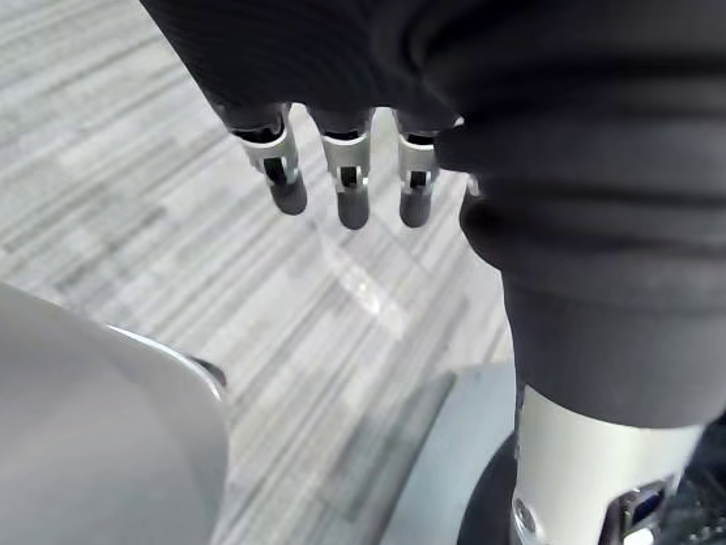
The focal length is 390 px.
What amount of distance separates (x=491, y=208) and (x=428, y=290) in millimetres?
799

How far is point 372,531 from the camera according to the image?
0.634 m

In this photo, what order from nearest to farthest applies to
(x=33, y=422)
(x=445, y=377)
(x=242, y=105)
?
(x=242, y=105) < (x=33, y=422) < (x=445, y=377)

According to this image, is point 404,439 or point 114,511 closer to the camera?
point 114,511

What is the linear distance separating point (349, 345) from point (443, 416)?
0.227 m

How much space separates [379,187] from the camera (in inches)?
33.69

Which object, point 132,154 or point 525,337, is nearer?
point 525,337

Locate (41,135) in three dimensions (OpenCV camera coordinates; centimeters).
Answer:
(-43.3, -18.4, 56.0)

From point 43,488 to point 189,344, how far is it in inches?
15.13

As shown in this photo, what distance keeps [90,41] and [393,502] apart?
885mm

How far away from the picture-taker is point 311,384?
650mm

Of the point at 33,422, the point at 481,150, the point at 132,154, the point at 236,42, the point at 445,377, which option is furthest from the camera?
the point at 445,377

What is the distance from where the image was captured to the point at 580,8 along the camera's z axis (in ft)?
0.141

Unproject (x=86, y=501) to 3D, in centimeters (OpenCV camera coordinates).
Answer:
(-14.9, 12.4, 21.3)

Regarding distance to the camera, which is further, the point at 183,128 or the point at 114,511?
the point at 183,128

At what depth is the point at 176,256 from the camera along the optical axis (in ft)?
1.970

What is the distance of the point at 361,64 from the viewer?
3.05 inches

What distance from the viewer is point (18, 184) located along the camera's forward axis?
52.9 cm

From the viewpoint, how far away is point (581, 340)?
5.7cm

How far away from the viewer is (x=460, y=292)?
35.29 inches

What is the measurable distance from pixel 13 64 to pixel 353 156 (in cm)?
67.2

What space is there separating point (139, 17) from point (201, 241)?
1.289ft

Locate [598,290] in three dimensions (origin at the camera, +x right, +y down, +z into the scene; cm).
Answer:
(3.1, 0.2, 5.1)
